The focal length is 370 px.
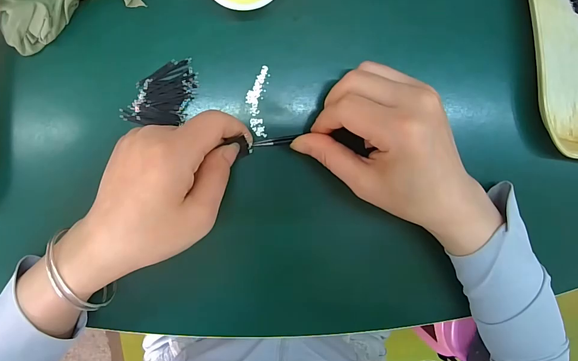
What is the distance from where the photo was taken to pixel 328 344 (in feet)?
1.306

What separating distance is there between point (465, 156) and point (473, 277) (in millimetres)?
94

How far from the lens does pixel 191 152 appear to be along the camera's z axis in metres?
0.192

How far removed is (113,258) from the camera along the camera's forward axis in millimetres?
185

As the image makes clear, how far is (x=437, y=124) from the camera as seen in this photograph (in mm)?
196

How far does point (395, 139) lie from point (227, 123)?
9.8 centimetres

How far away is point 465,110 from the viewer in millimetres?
268

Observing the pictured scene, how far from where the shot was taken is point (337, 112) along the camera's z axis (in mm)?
210

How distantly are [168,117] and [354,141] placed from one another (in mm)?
126

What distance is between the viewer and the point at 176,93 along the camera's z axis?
239 millimetres

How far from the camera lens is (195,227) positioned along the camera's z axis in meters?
0.200

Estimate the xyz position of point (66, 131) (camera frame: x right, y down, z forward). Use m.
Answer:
(-0.166, -0.038, 0.239)

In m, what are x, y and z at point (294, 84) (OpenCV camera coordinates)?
(0.006, -0.067, 0.254)

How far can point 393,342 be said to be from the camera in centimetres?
106.2

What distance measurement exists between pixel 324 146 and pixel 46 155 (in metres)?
0.207

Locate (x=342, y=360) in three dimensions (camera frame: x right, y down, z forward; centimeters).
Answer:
(7.1, 20.5, 38.8)

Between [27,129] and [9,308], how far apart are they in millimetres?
144
